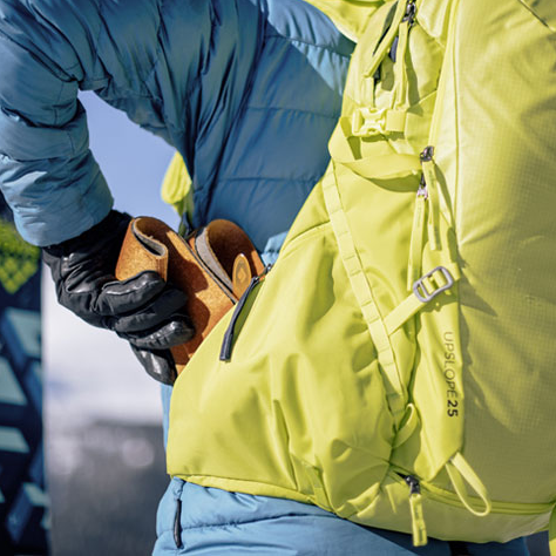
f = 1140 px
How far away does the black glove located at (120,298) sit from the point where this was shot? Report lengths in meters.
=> approx. 1.082 meters
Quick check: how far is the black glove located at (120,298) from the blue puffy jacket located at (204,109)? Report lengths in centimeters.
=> approx. 19.6 centimeters
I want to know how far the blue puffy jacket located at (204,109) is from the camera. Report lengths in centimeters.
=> approx. 107.1 centimeters
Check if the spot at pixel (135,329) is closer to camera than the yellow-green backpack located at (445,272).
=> no
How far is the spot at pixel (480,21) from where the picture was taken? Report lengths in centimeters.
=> approx. 95.8 centimeters
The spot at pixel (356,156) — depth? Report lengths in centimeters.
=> approx. 100.2 centimeters
